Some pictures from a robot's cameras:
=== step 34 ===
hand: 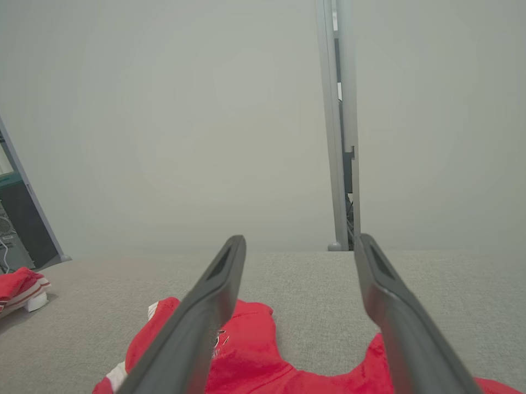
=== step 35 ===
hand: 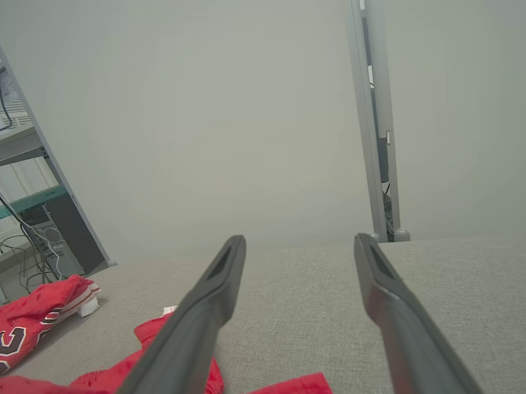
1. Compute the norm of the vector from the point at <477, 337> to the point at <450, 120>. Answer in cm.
Around 49.6 cm
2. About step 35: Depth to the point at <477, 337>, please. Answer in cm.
Around 19.7 cm
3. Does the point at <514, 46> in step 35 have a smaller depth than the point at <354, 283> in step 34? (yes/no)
No
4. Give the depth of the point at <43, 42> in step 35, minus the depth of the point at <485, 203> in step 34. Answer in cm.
22.3 cm
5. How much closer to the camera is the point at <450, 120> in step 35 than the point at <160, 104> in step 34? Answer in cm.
18.9 cm
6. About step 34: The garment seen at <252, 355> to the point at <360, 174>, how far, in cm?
Around 54.0 cm
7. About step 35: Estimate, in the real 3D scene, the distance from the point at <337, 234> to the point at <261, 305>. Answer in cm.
Around 43.8 cm
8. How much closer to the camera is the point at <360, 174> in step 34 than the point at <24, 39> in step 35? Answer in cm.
16.7 cm
